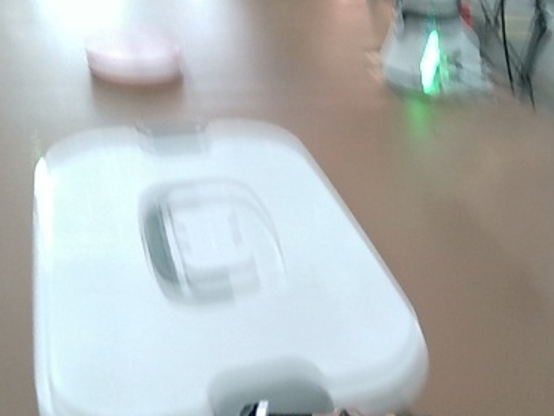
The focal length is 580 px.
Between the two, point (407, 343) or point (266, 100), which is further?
point (266, 100)

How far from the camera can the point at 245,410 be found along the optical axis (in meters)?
0.16

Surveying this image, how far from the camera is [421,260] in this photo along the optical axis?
68.1 centimetres

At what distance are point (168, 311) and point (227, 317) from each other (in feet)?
0.12

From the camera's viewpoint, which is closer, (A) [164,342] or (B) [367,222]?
(A) [164,342]

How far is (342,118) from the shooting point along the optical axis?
1.00 metres

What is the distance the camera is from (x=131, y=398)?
318 millimetres

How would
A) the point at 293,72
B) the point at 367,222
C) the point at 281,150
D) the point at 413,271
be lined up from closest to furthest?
the point at 281,150
the point at 413,271
the point at 367,222
the point at 293,72

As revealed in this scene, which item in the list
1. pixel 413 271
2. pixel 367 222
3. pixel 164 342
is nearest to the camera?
pixel 164 342

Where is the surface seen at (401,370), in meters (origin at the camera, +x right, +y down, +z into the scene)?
(0.076, 0.100, 0.345)

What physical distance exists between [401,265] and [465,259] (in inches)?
3.38

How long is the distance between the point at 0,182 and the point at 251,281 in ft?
1.62

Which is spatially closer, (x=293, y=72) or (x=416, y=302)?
(x=416, y=302)

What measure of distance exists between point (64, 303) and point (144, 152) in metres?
0.19

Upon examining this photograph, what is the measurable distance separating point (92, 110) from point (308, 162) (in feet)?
1.76

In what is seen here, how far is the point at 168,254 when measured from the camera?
0.42m

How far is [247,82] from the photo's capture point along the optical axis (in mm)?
1101

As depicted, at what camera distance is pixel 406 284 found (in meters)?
0.64

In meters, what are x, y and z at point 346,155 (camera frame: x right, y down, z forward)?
(0.109, -0.081, 0.891)

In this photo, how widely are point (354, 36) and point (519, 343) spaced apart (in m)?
1.00

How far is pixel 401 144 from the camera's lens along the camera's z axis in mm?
935

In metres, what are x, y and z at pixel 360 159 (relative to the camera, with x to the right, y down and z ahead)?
(0.128, -0.074, 0.880)

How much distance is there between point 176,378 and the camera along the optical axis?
0.33 metres
